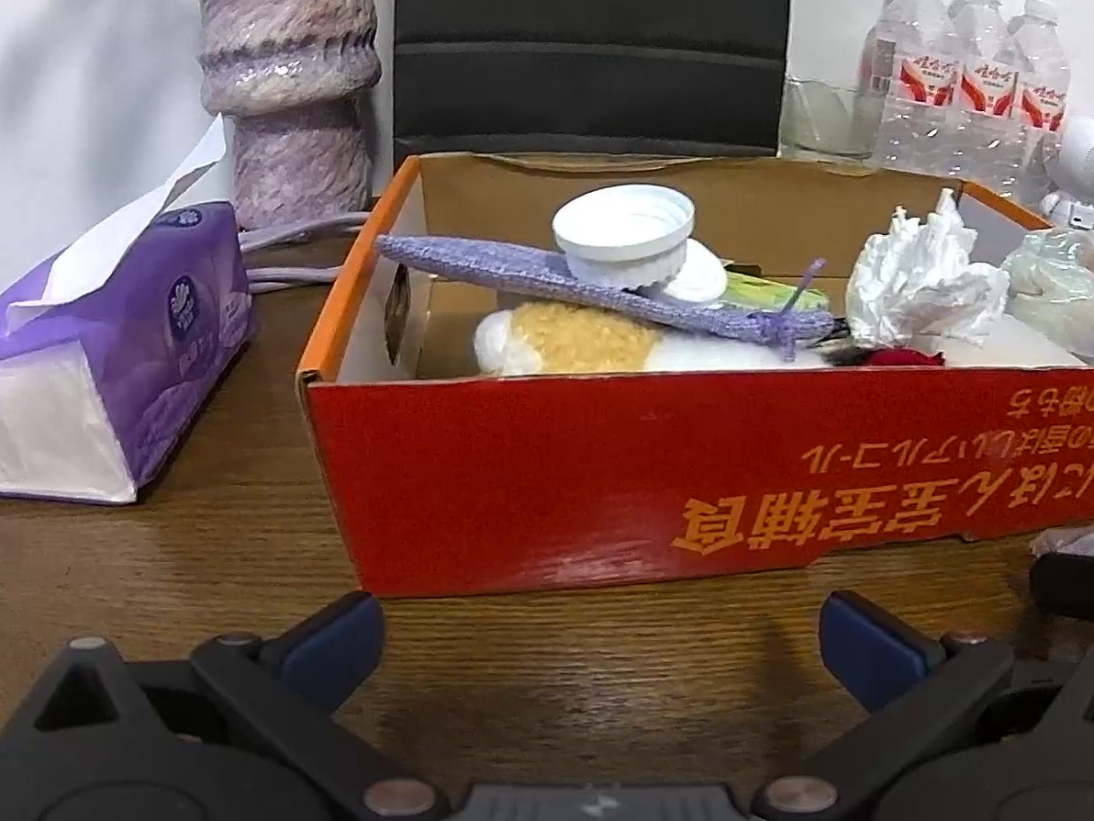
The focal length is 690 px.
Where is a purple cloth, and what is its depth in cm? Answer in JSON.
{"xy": [477, 261], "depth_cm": 19.2}
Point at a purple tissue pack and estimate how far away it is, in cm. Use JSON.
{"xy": [69, 402], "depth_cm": 17.9}
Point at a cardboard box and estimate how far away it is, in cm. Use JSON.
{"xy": [462, 485], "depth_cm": 16.0}
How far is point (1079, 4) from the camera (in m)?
0.447
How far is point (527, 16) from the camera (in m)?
0.379
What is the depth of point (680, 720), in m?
0.158
